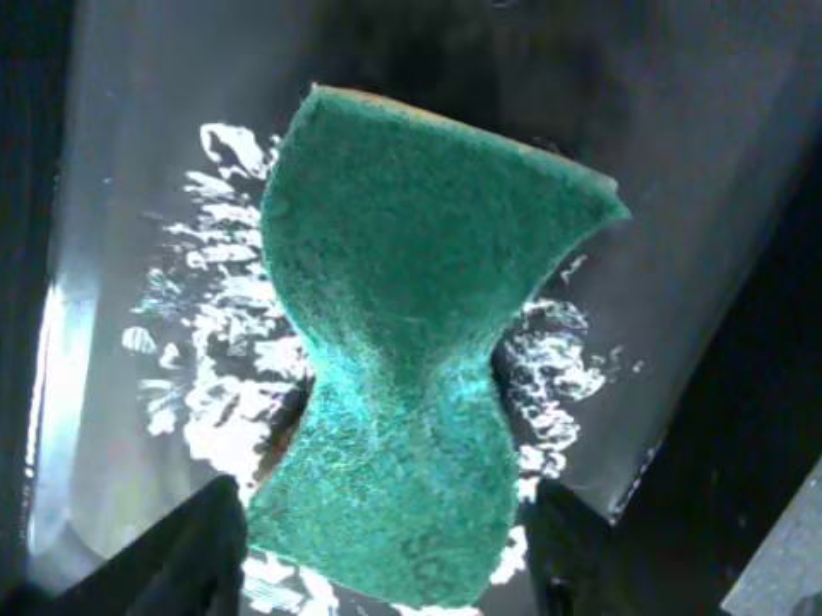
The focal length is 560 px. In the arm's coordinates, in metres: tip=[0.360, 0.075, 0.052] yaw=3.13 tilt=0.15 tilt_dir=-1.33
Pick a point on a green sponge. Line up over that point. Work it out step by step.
Green sponge: pixel (416, 272)
Going straight down, the gripper lands at: (386, 420)
Gap right in the image ~ 0.006 m
Gap up in the image ~ 0.034 m
Image right, in the arm's axes = (cos(yaw), sin(yaw)) = (cos(3.13), sin(3.13)) = (-1.000, 0.012)
Image up, in the arm's axes = (-sin(yaw), cos(yaw)) = (-0.012, -1.000)
Move = gap right * image right + gap up * image up = 0.006 * (-1.000, 0.012) + 0.034 * (-0.012, -1.000) = (-0.006, -0.034) m
Goal = tip + move = (0.360, 0.075) + (-0.006, -0.034) = (0.354, 0.041) m
Length of the move = sqrt((-0.006)**2 + (-0.034)**2) = 0.035 m
Lined up before the move (within 0.02 m)? 0.035 >= 0.02, so no
